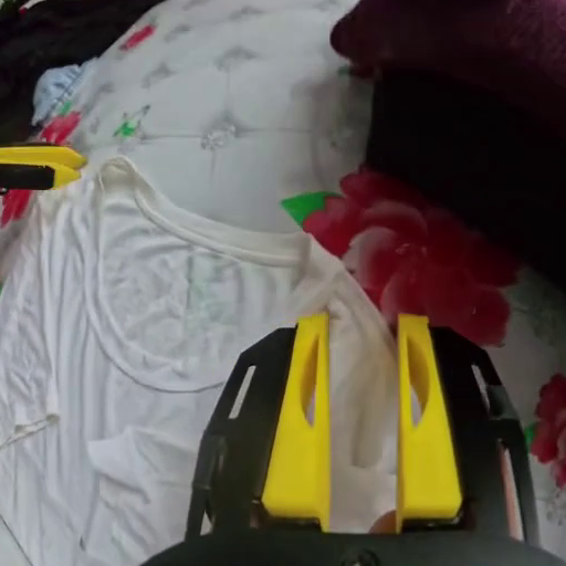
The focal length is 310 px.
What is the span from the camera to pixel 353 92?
0.283 metres

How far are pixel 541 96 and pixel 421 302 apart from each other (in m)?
0.150

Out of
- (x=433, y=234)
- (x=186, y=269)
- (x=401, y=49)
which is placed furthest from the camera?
(x=186, y=269)

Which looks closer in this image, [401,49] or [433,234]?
[401,49]

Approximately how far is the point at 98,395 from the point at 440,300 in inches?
12.25

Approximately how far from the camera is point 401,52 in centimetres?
16.4

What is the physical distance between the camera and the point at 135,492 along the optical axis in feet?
0.735

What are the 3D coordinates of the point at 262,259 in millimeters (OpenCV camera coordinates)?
(-17, -19, 251)

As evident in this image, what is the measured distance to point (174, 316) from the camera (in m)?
0.259

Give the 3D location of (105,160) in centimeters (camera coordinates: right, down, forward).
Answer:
(-23.9, -16.4, 37.3)

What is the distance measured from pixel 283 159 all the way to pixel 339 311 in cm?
15.3

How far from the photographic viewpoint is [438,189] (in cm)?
20.2

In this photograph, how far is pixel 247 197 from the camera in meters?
0.277

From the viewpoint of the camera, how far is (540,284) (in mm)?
179

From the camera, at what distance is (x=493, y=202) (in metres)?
0.170

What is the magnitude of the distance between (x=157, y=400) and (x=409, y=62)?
309 millimetres

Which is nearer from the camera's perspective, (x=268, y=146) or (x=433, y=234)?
(x=433, y=234)

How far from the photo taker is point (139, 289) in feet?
0.919

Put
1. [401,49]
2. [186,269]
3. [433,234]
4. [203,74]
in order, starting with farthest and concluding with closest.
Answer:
[203,74]
[186,269]
[433,234]
[401,49]

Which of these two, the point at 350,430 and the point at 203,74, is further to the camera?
the point at 203,74

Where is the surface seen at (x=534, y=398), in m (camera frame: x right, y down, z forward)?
(0.173, 0.077, 0.158)

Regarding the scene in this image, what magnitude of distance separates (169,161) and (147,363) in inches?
8.30

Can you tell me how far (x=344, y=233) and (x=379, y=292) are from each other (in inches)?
2.15
